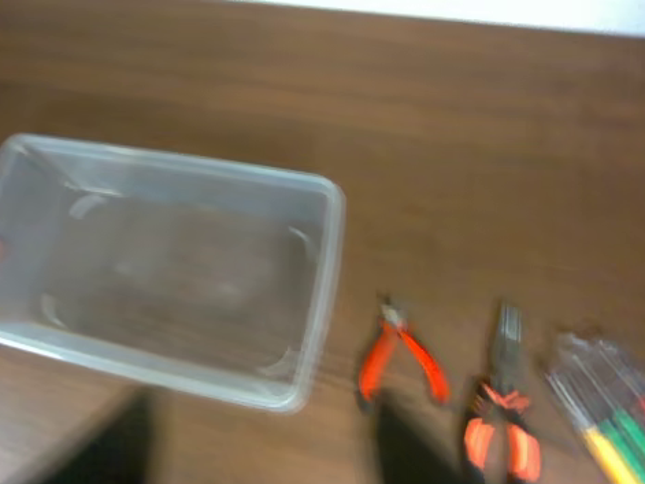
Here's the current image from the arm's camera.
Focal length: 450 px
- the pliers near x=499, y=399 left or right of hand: right
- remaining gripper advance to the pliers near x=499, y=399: 9in
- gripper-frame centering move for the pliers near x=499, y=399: right 8in, down 8in
